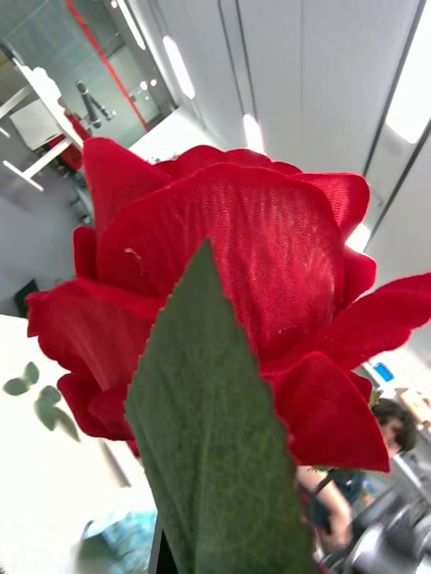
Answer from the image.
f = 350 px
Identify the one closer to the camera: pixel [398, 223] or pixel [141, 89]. pixel [398, 223]
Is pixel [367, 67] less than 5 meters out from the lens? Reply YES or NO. YES
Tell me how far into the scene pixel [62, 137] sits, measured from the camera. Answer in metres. 4.99 meters
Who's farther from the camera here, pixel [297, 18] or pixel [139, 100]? pixel [139, 100]
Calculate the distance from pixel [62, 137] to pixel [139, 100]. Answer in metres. 1.92 meters
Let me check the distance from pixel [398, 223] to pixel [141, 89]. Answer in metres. 5.04 meters
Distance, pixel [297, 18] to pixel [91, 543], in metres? 3.63 meters
